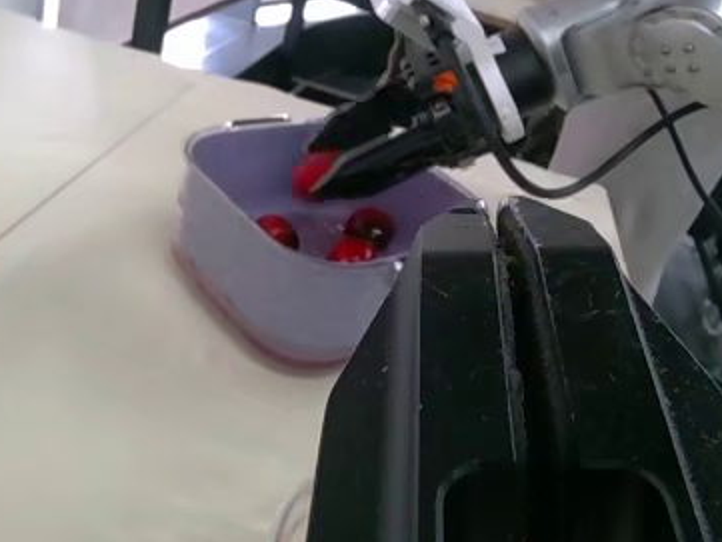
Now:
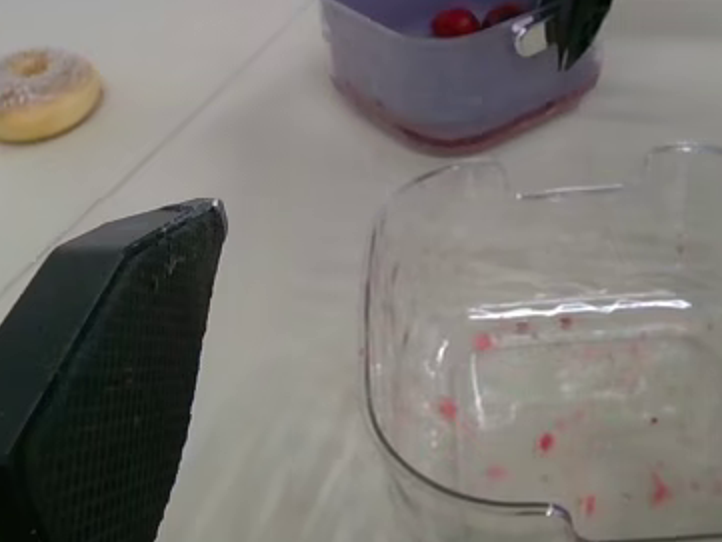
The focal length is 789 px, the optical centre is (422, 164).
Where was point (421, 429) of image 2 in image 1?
out of view
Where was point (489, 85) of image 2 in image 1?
[359, 312]
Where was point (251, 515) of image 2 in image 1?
out of view
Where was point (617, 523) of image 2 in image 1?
out of view
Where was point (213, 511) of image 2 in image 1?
out of view
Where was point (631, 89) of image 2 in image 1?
hidden
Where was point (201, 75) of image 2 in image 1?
out of view
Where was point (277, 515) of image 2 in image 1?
out of view
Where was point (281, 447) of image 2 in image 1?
out of view
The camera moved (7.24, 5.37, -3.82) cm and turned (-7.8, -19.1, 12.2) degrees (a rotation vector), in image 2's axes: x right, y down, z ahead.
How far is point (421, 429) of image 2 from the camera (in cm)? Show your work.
Match in image 1: out of view, so can't triangulate
Depth by eye ≈ 28.6 cm
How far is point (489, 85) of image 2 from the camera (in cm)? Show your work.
Match in image 1: (359, 312)
Lens distortion: small
With the camera's turn undone = (359, 312) rotated by (7.8, 19.1, -12.2) degrees = (646, 187)
Disparity in x = 646 − 489 = 157 px
Pixels from centre = 646 − 422 = 224 px
Depth = (focal length × move right − pixels from centre × move ahead) / disparity = (789 × 7.24 − 224 × (-3.82)) / 157 = (5712.36 − (-855.68)) / 157 = 6568.04 / 157 = 41.8 cm
